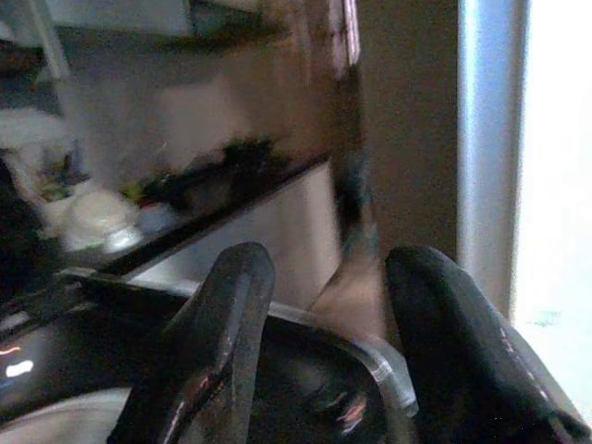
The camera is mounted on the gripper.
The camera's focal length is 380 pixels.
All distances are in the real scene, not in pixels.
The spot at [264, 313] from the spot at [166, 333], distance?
~2.5 cm

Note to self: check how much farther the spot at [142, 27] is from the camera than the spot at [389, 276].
~78.0 cm

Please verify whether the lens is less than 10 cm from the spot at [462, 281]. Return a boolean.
True

